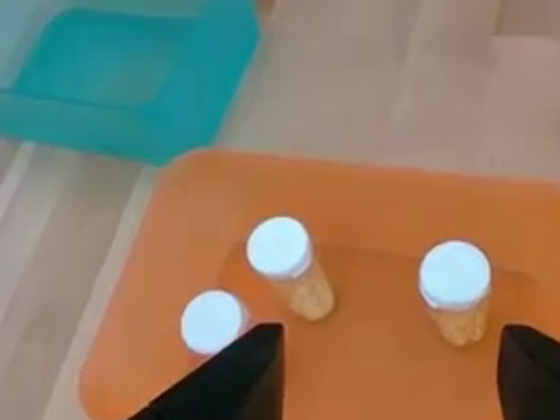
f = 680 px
What's the grasp width for the round white cap located at 454,270? [cm] -> 2.7 centimetres
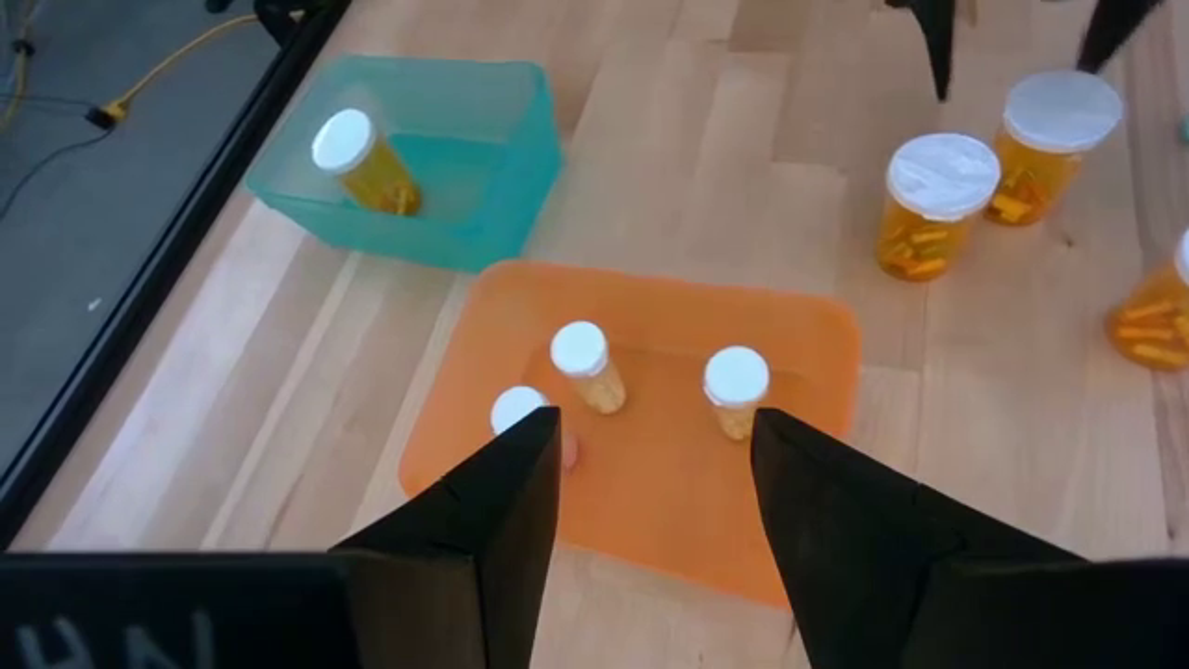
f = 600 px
What's the grasp width for the bottle located at 1063,112? [cm] -> 4.4 centimetres
